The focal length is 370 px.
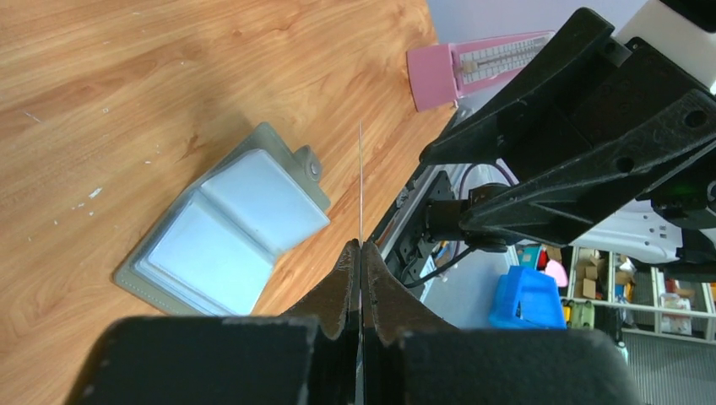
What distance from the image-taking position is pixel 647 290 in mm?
3915

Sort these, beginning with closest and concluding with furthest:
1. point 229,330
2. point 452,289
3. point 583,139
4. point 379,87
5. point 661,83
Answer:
point 229,330 → point 661,83 → point 583,139 → point 379,87 → point 452,289

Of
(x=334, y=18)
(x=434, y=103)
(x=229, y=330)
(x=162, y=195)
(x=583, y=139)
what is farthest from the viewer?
(x=434, y=103)

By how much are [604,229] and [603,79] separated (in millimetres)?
325

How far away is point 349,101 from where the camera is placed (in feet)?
1.44

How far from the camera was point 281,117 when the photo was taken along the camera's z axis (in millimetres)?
352

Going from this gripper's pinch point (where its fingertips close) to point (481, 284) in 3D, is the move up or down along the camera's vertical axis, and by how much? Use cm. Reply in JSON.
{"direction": "down", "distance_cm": 14.7}

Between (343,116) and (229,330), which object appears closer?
(229,330)

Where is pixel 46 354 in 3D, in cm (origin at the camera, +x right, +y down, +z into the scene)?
(-18.2, 8.5, 20.6)

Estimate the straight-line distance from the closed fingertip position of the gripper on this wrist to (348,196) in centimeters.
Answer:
28.0

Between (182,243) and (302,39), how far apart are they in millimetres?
243

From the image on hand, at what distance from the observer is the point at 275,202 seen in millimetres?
293

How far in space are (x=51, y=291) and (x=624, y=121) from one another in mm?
336

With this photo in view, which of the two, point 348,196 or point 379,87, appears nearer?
point 348,196

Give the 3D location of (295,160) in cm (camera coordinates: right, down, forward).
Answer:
(-5.8, -3.8, 30.8)

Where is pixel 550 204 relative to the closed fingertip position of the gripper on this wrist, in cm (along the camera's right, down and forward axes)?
(10.3, -1.8, 4.8)

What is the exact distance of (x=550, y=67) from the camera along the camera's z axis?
20.1 cm

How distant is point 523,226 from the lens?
0.21 m

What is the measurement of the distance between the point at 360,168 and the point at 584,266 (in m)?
4.58

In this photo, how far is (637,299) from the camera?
3.91m

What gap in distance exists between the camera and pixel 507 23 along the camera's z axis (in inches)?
24.58

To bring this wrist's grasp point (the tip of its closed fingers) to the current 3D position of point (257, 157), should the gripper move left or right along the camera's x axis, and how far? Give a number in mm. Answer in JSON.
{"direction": "left", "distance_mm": 76}

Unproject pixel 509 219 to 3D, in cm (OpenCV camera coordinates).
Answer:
(8.0, 0.8, 20.0)

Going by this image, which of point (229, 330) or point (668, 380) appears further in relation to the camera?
point (668, 380)

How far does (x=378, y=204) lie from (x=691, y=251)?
0.39 m

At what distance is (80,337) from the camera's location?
219 millimetres

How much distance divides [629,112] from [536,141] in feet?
0.17
